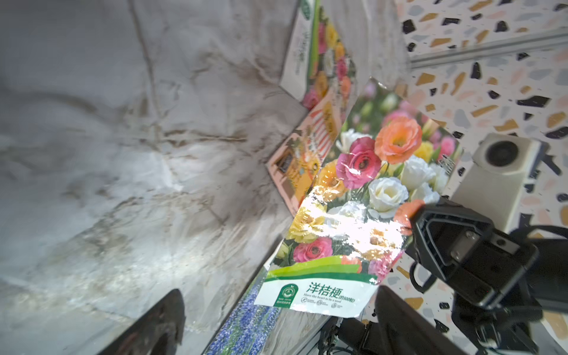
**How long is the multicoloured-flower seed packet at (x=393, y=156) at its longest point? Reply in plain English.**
The actual length of the multicoloured-flower seed packet at (x=393, y=156) is close to 17.8 centimetres.

